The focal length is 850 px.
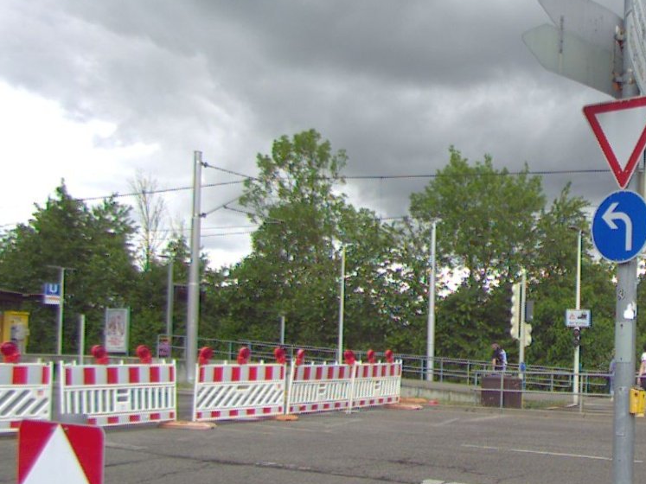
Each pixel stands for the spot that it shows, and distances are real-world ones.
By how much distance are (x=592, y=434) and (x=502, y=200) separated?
85.5ft

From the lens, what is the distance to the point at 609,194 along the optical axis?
22.9 ft

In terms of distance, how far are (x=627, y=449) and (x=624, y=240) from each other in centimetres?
568

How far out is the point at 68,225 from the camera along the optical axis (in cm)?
5658

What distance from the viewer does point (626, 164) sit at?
6.86 m

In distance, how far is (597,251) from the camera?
6974 millimetres

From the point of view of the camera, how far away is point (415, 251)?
46.3 m

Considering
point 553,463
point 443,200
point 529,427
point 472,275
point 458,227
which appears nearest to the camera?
point 553,463

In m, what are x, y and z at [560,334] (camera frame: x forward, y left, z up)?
(35.72, -10.15, -3.73)

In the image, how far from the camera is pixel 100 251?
54927 millimetres

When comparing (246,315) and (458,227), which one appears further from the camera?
(246,315)

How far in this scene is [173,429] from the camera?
14.0m

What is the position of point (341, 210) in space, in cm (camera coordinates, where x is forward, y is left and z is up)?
(4309, -95, 147)

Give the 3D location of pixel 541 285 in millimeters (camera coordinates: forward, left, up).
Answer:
(38969, -10103, -1820)

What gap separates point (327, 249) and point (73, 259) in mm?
16738

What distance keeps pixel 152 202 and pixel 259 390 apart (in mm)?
34685

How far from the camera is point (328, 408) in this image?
18.1 metres

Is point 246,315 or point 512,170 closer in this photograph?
point 512,170

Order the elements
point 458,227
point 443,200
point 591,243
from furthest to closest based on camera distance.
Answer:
point 443,200 > point 458,227 > point 591,243

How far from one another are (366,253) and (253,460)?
32236 mm

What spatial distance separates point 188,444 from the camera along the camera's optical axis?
12.0m

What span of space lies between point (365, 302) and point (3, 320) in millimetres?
17086

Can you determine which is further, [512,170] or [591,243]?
[512,170]
